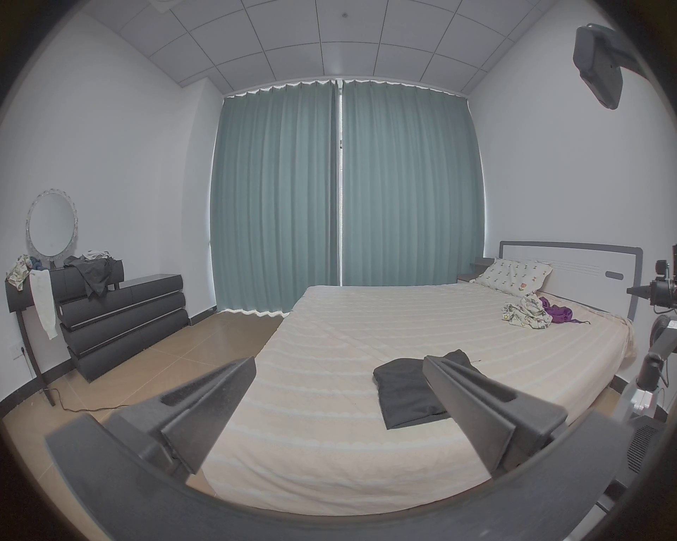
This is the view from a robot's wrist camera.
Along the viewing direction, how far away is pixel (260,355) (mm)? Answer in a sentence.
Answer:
Pixel (260,355) has a depth from the camera of 536 millimetres.
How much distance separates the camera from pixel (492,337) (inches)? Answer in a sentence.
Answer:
The distance from the camera to pixel (492,337) is 23.5 inches.
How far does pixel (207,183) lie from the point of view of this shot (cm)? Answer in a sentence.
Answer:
The depth of pixel (207,183) is 173.5 centimetres.
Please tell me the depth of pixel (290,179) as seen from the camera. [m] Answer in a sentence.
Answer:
Pixel (290,179) is at a depth of 1.831 metres.
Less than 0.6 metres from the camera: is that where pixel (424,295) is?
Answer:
no
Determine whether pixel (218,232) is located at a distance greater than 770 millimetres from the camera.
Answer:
yes
